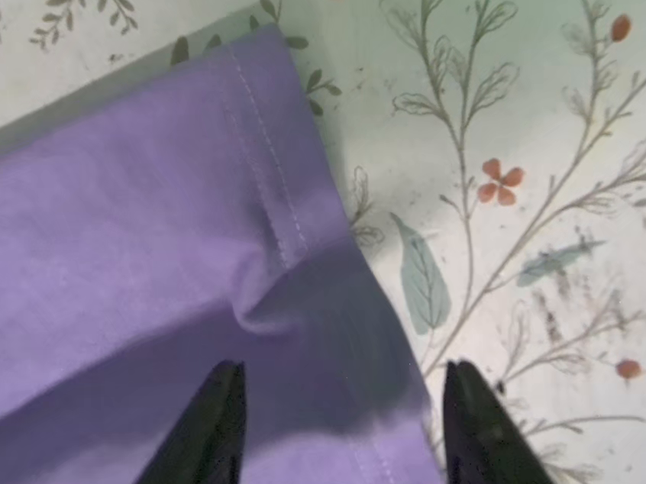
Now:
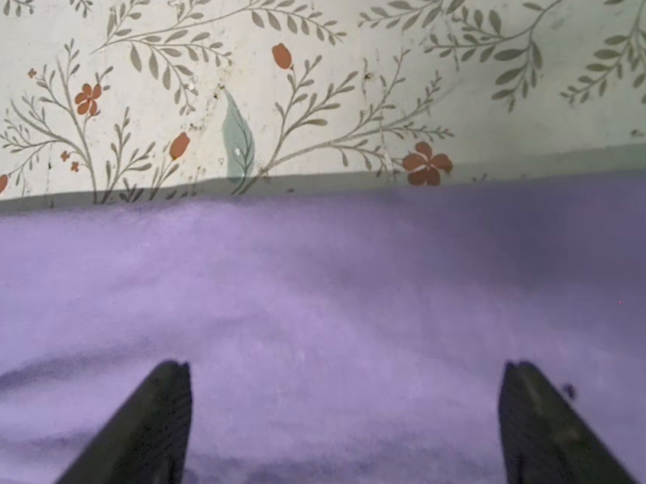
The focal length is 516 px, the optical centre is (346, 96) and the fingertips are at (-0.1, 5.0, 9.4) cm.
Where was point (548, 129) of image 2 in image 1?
[28, 83]
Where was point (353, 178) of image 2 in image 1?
out of view
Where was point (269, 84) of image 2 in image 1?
out of view
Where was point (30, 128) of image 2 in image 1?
out of view
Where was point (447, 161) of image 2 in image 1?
out of view
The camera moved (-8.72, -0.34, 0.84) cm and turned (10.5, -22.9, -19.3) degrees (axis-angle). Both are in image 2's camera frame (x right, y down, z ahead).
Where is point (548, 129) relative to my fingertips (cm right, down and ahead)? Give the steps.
In image 1: (28, 83)
Lens distortion: small
Corrected for the turn = (28, 83) rotated by (-10.5, 22.9, 19.3) degrees = (268, 114)
Disparity in x = 268 - 548 = -280 px
Pixels from centre = 268 - 346 = -78 px
Depth = (focal length * move right - pixels from centre * move ahead) / disparity = (516 * (-8.72) - (-78) * 0.84) / (-280) = (-4499.52 - (-65.52)) / (-280) = -4434 / (-280) = 15.8 cm
Right of the camera = (x - centre x) * depth / focal length = (548 - 346) * 15.8 / 516 = 6.2 cm
Down from the camera = (y - centre y) * depth / focal length = (129 - 96) * 15.8 / 516 = 1.0 cm
Offset = (right, down, depth) - fingertips = (6.2, 1.0, 15.8) - (-0.1, 5.0, 9.4) = (6.3, -4.0, 6.4) cm
If I closed now, would that point be between the fingertips? no
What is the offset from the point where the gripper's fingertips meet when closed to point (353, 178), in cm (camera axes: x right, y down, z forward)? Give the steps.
In image 1: out of view, so can't triangulate
Depth ≈ 17.2 cm
Right of the camera = (x - centre x) * depth / focal length = (353 - 346) * 17.2 / 516 = 0.2 cm
Down from the camera = (y - centre y) * depth / focal length = (178 - 96) * 17.2 / 516 = 2.7 cm
Offset = (right, down, depth) - fingertips = (0.2, 2.7, 17.2) - (-0.1, 5.0, 9.4) = (0.3, -2.3, 7.8) cm
If I closed now, would that point be between the fingertips? no
